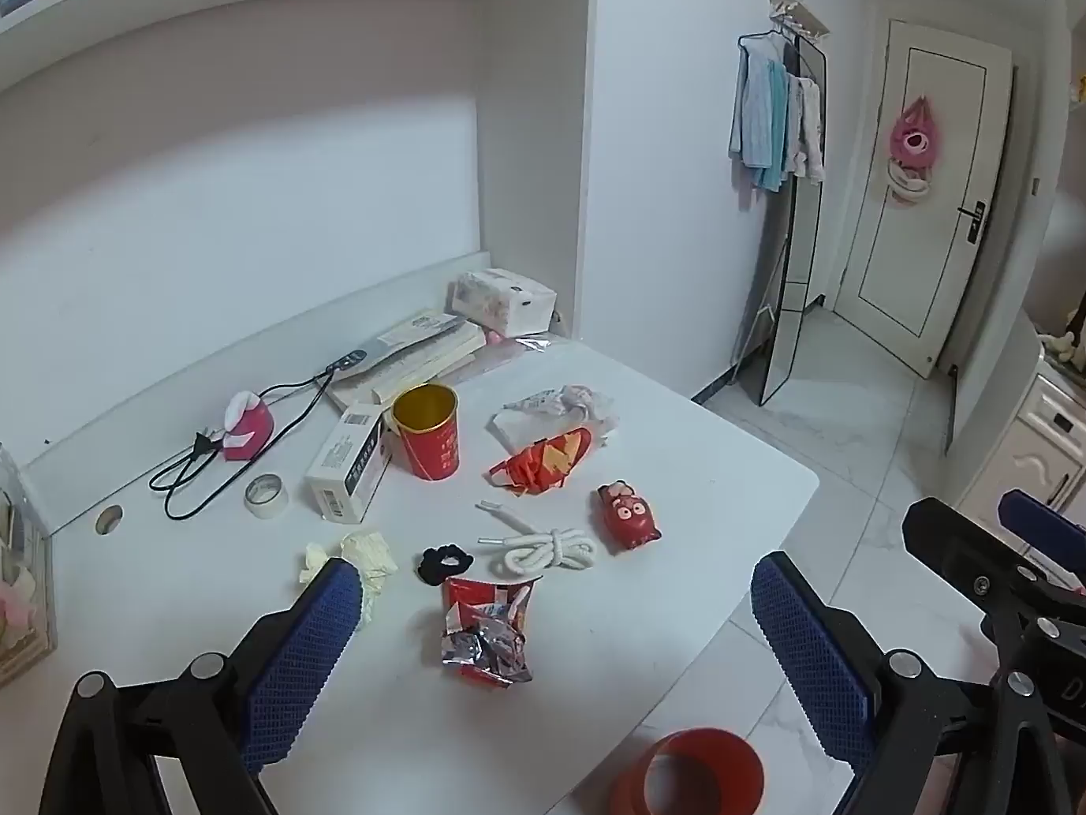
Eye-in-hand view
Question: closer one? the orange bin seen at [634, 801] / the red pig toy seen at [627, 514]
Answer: The red pig toy

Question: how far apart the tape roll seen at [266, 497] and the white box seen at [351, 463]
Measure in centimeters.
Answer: 12 centimeters

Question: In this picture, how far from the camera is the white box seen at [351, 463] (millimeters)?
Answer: 421 millimeters

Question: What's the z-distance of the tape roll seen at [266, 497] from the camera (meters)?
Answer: 0.45 meters

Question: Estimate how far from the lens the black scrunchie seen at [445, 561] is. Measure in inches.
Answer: 16 inches

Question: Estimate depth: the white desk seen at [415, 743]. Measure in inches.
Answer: 11 inches

